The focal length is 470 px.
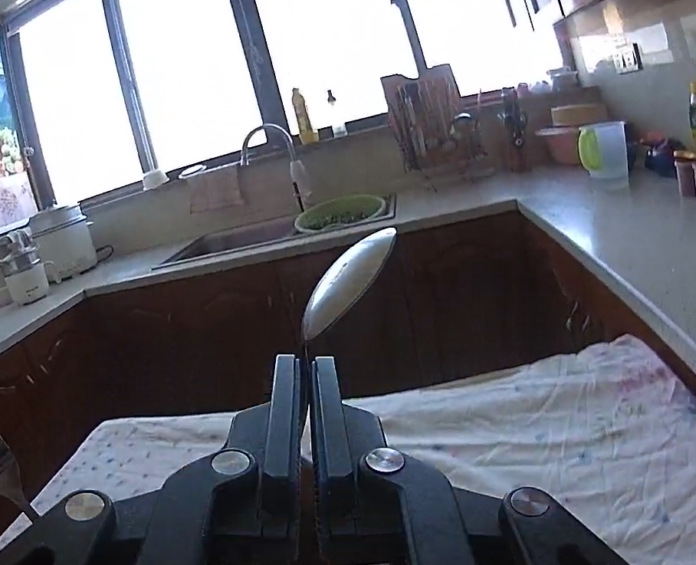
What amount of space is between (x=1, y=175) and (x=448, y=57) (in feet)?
7.112

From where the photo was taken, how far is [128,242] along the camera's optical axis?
6.551ft

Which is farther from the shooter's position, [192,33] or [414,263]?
[192,33]

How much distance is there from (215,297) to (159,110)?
113.3cm

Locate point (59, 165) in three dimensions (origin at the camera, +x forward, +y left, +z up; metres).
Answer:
(2.098, 1.512, 0.599)

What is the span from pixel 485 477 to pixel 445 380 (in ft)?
3.377

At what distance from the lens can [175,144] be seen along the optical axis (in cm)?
203.5

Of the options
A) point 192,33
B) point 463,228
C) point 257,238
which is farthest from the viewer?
point 192,33

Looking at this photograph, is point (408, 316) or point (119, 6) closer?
point (408, 316)

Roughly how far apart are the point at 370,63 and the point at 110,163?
4.401ft

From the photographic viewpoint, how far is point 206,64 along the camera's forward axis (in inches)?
74.66

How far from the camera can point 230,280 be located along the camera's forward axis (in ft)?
4.559

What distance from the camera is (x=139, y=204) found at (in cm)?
194.9

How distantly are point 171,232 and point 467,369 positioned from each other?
1355 mm

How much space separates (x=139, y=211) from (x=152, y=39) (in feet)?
2.749

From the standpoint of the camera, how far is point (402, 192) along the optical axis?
170.5 cm

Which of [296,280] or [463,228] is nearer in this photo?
[463,228]

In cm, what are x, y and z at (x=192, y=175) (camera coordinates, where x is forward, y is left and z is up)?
(187.0, 65.1, 44.7)

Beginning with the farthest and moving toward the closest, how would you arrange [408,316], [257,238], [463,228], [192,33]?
1. [192,33]
2. [257,238]
3. [408,316]
4. [463,228]

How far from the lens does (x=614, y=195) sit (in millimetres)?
992

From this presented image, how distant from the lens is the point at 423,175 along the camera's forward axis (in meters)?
1.639

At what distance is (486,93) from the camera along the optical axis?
1665 mm

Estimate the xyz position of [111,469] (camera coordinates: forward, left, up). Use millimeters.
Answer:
(536, 305, -255)
